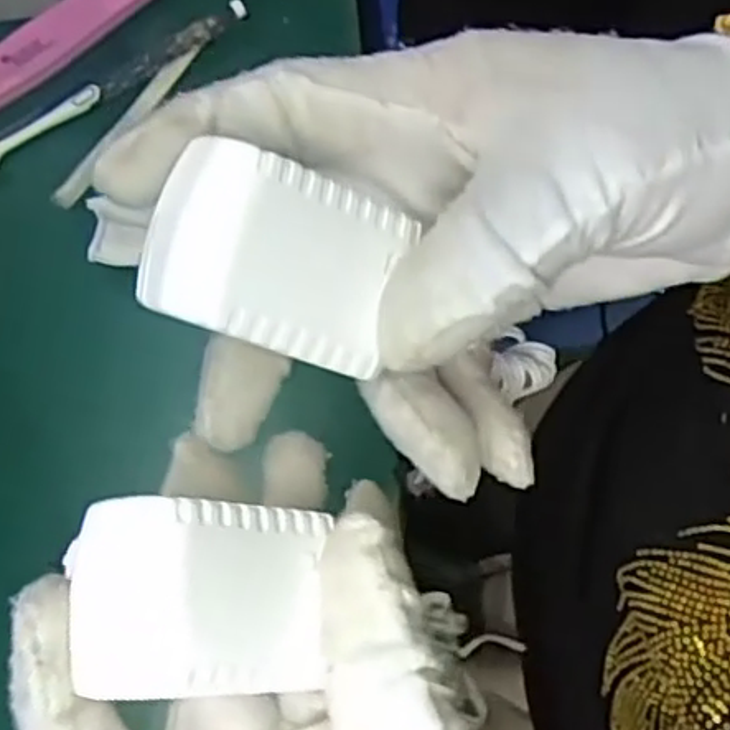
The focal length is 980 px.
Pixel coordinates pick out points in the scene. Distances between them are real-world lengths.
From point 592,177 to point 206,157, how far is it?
0.078 m

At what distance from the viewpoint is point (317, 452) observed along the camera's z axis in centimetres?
24.3

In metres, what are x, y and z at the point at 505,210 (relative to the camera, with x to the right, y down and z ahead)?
(0.028, -0.031, 0.197)

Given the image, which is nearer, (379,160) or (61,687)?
(61,687)

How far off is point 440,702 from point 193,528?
61 mm

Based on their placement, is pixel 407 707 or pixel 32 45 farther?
pixel 32 45

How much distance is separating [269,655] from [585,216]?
0.362ft

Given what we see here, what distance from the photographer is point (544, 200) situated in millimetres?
196

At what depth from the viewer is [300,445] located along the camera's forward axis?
242 millimetres

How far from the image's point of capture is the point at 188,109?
0.209m

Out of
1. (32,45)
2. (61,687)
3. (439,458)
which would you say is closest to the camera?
(61,687)

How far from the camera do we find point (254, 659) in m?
0.200

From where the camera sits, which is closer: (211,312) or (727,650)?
(211,312)

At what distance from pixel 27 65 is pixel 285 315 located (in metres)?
0.420

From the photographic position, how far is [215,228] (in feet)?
0.636

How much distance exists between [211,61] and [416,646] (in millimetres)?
432

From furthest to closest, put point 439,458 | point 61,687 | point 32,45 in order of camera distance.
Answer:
point 32,45, point 439,458, point 61,687

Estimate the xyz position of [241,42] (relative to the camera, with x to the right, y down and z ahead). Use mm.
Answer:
(-72, -187, 557)

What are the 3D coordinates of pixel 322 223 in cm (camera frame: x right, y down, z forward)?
(-0.9, -3.0, 20.3)

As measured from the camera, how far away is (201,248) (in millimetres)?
194

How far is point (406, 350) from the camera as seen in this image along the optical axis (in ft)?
0.682

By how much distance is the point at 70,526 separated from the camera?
22.42 inches
